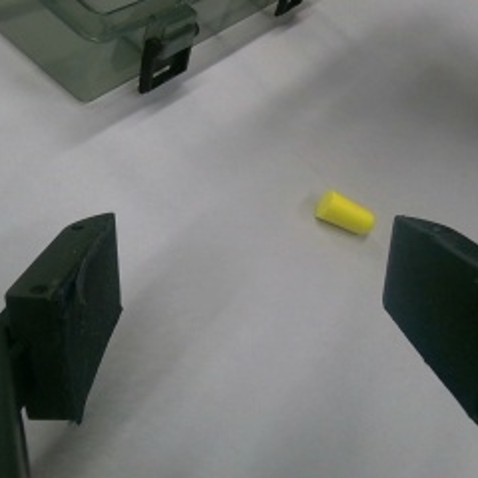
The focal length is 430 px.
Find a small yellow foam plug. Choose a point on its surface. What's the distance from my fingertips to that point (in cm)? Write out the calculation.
Where the fingertips would meet: at (247, 246), depth ≈ 11.2 cm
Small yellow foam plug: at (339, 212), depth ≈ 17.9 cm
Ahead = object depth - fingertip depth = 17.9 - 11.2 = 6.7 cm
Right of the fingertips ≈ 4.4 cm
Down from the fingertips ≈ -1.3 cm
Total distance = √(ahead² + right² + down²) = √(6.7² + 4.4² + (-1.3)²) = 8.1 cm
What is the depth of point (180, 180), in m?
0.170
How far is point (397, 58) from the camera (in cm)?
28.2
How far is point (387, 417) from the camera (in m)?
0.151
